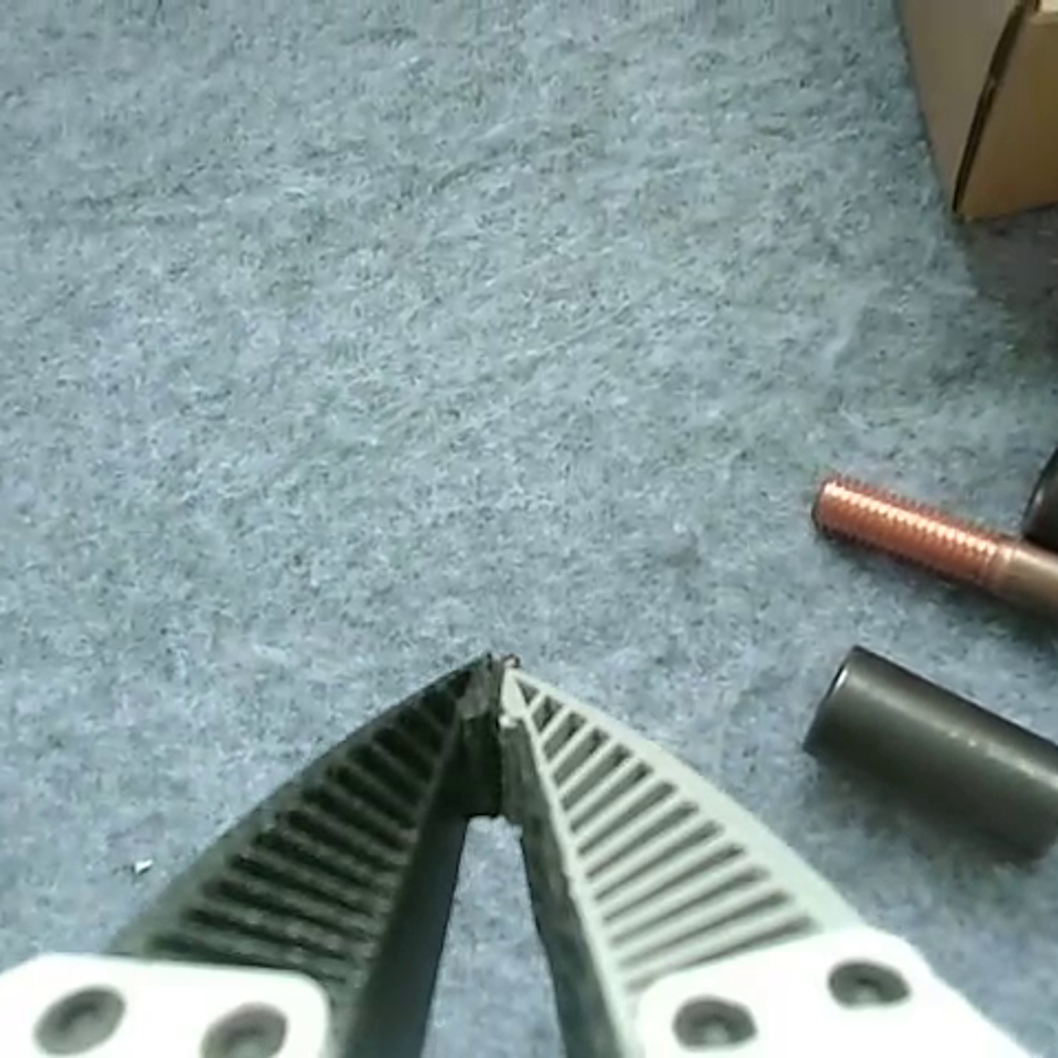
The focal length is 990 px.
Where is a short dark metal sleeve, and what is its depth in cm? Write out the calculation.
Location: (942, 750)
Edges: (922, 806), (973, 703)
Span in pixels = √((973 - 922)² + (806 - 703)²) = 115 px
True span ≈ 1.6 cm
Distance = focal length · true span / span in pixels = 990 · 1.6 / 115 = 13.8 cm
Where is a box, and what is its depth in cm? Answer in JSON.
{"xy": [1054, 100], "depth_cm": 13.8}
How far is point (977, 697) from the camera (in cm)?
15.3
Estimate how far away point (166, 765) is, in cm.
18.0
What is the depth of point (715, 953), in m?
0.08
